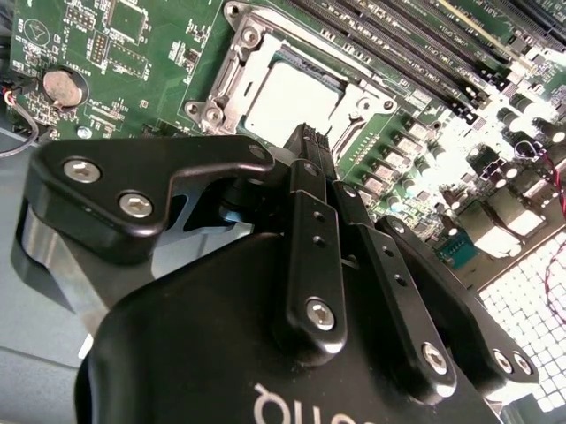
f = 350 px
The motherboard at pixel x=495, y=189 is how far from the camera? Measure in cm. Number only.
22.8
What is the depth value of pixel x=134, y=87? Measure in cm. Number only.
19.6
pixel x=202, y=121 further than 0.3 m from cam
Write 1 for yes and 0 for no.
0
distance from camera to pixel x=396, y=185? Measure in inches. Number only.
9.0
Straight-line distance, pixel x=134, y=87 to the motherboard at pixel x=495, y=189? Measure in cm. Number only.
23.2
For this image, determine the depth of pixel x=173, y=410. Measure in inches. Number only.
1.9
